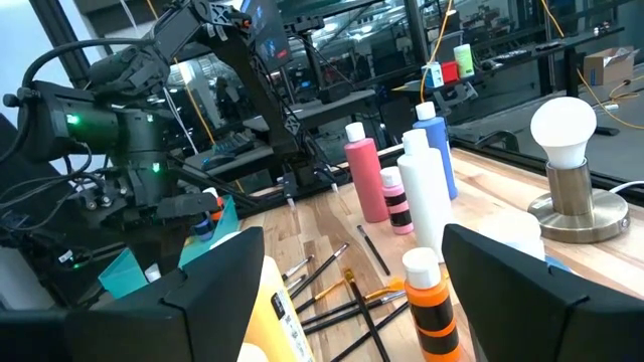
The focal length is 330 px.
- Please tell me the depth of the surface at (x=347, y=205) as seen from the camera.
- Around 65.5 cm
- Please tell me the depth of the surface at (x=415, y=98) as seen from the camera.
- Around 250.2 cm
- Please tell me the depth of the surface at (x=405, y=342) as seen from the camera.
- Around 30.5 cm
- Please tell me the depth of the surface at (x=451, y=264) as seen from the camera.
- Around 10.0 cm
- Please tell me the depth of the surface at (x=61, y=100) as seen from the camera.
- Around 31.4 cm
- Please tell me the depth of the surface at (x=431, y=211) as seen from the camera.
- Around 37.4 cm
